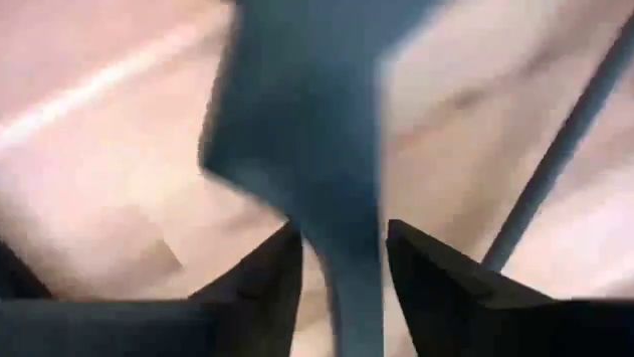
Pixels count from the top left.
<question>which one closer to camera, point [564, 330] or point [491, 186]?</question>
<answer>point [564, 330]</answer>
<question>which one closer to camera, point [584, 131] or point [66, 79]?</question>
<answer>point [66, 79]</answer>
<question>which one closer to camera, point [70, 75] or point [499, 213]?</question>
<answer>point [70, 75]</answer>
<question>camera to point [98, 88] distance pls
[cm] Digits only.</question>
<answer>13.0</answer>
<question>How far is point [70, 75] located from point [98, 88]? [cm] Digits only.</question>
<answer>1.1</answer>
